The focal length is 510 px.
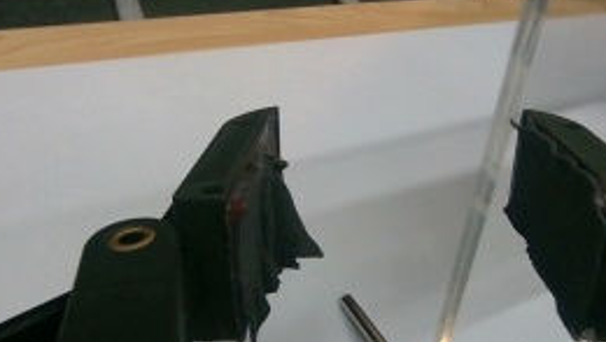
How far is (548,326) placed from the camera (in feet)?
0.748

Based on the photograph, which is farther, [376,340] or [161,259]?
[376,340]

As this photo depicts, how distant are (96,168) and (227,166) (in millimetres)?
203

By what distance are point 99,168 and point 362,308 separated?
0.485 feet

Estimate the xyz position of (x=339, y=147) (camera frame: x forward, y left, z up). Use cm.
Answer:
(29.9, -2.2, 1.4)

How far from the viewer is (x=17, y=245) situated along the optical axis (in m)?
0.230

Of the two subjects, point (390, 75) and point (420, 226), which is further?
point (390, 75)

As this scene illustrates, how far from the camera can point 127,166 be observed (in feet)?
0.884

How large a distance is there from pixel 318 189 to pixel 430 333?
93 millimetres

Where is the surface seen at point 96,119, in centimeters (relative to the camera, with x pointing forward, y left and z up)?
(29.2, 11.4, 2.9)

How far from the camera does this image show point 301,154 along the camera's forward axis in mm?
291

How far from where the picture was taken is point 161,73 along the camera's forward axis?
0.330 meters

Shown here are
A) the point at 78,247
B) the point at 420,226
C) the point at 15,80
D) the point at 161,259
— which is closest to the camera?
the point at 161,259

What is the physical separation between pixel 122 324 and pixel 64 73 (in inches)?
11.76

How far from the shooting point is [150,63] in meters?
0.337

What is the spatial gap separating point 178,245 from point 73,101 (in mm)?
262

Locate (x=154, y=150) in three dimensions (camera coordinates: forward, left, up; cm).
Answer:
(28.0, 7.9, 1.2)

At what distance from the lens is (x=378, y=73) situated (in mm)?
364

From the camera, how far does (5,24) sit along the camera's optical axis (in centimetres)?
146.5

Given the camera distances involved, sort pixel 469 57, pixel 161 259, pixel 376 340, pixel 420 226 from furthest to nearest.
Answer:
pixel 469 57 → pixel 420 226 → pixel 376 340 → pixel 161 259

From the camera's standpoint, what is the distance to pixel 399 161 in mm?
297

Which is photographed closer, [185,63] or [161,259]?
[161,259]

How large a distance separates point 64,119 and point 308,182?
0.139 meters
